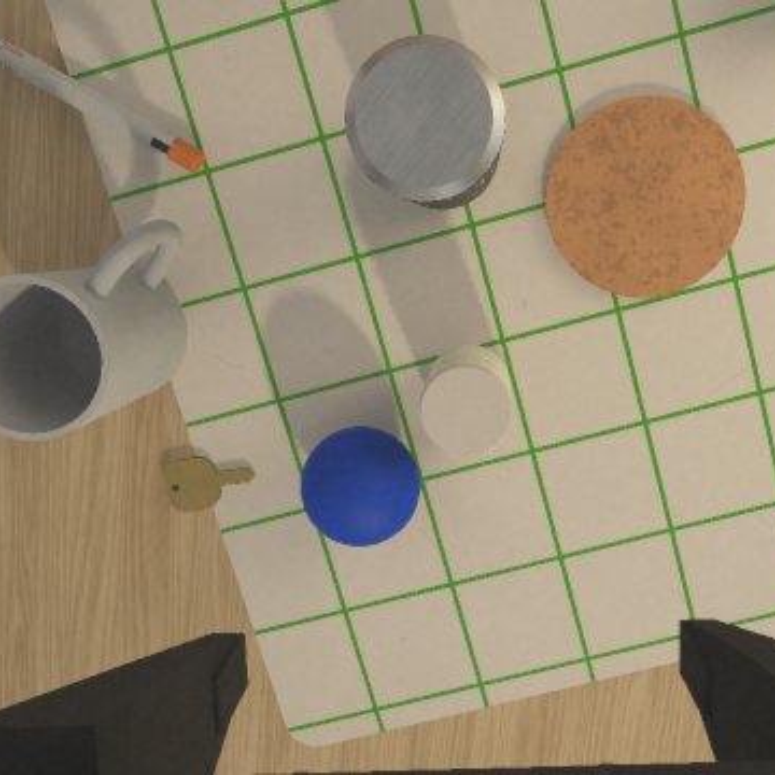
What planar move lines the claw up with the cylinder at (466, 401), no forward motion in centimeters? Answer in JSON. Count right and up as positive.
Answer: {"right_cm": 0.0, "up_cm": 1.3}
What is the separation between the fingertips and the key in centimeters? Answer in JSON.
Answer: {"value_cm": 31.0}
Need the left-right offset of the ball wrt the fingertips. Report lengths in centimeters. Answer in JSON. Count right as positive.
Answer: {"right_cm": -4.6}
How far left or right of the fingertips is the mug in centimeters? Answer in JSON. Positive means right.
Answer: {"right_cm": -20.0}
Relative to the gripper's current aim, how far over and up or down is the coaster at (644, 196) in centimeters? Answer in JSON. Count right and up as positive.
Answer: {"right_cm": 8.4, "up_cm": 10.1}
